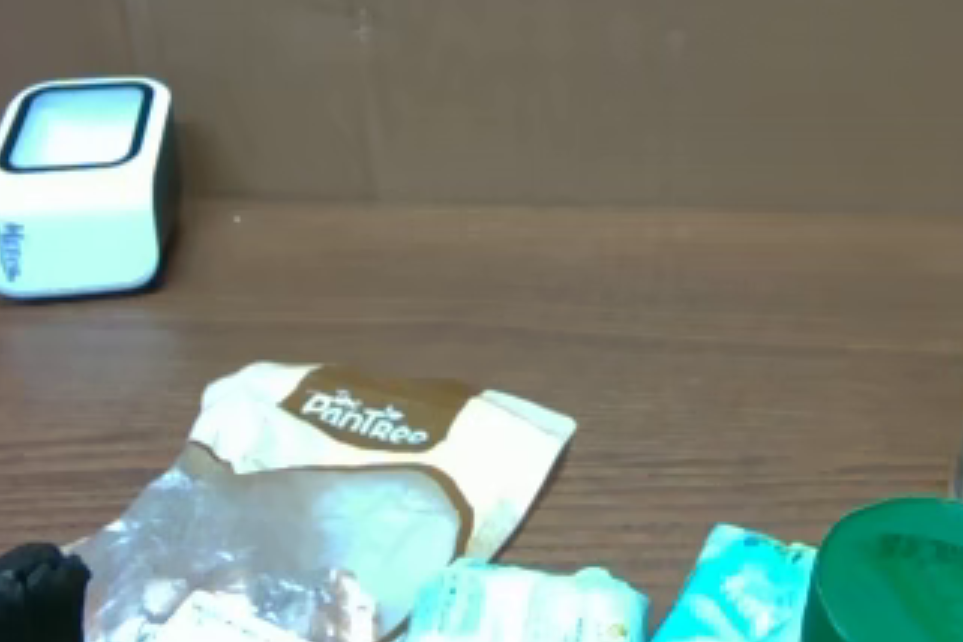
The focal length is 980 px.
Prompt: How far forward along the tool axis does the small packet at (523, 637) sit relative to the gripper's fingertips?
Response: 0.136 m.

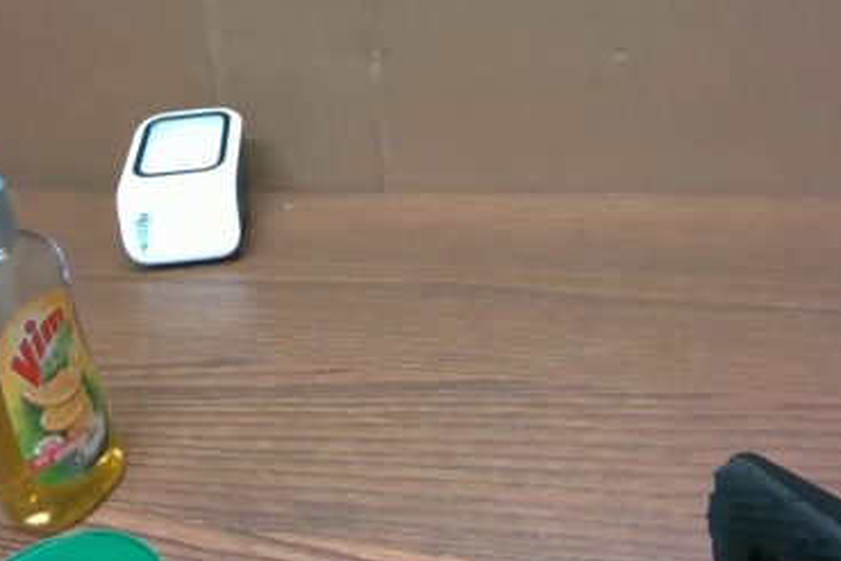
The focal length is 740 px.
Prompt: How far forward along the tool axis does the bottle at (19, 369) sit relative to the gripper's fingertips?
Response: 0.179 m.

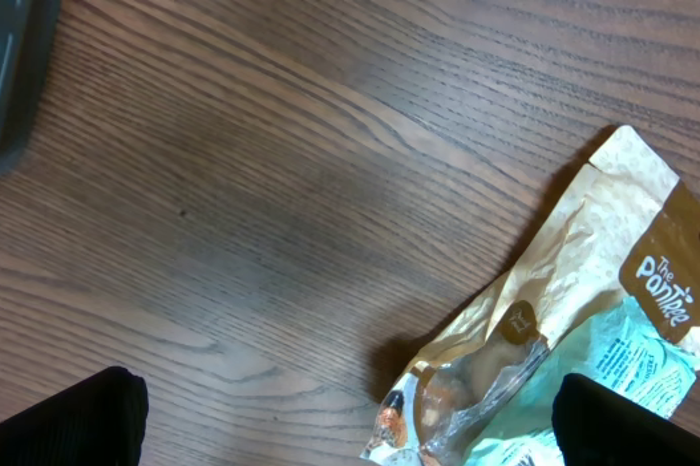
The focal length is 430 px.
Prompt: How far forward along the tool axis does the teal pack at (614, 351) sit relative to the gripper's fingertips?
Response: 0.085 m.

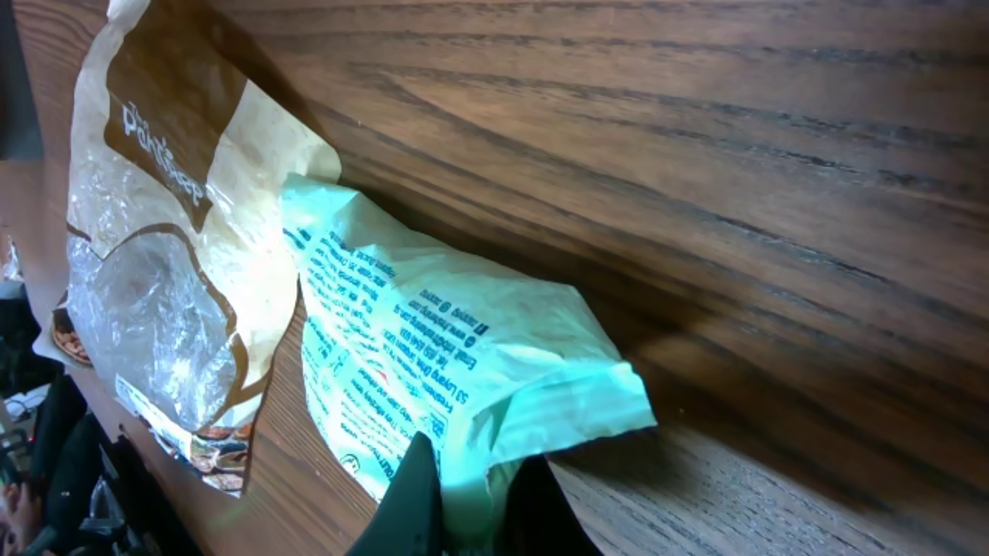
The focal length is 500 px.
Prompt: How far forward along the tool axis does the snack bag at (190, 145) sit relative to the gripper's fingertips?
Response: 0.103 m.

